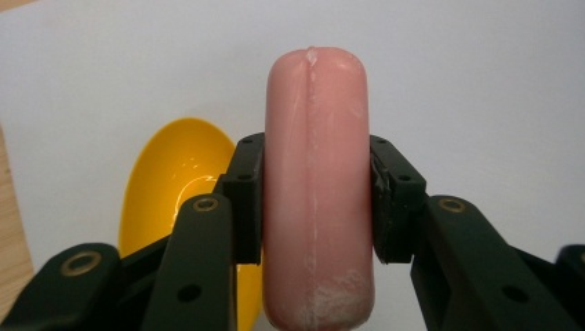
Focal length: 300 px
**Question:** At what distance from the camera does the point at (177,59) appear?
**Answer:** Approx. 24.6 centimeters

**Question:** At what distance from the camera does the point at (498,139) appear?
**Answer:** Approx. 24.0 centimeters

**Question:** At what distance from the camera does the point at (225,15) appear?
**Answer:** Approx. 26.3 centimeters

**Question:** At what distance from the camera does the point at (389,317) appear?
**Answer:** Approx. 19.4 centimeters

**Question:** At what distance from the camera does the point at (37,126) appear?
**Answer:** Approx. 22.1 centimeters

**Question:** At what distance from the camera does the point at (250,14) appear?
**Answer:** Approx. 26.5 centimeters

